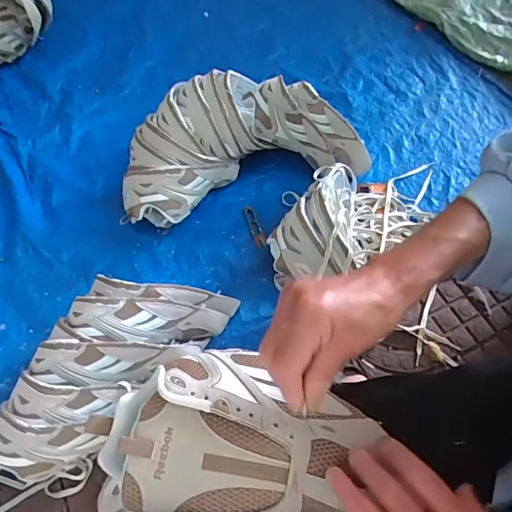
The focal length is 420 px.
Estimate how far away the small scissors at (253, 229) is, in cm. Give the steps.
Opposite edges: (245, 207), (262, 245)
True size across the line of sight ≈ 8.6 cm
Size in the image = √((262 − 245)² + (245 − 207)²) = 42 px
Depth = focal length × true size / size in the image = 420 × 8.6 / 42 = 86.0 cm
